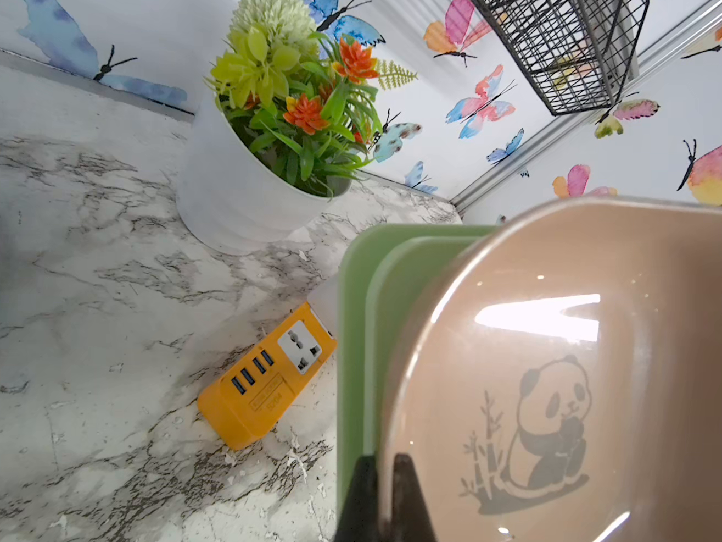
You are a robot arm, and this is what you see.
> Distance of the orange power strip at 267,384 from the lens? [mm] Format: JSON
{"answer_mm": 274}
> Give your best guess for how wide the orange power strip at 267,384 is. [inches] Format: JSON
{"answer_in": 2.0}
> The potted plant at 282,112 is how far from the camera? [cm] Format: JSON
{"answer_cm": 25.1}
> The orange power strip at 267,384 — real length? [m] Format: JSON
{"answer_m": 0.115}
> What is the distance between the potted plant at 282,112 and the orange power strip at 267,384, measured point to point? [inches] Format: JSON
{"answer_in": 7.2}
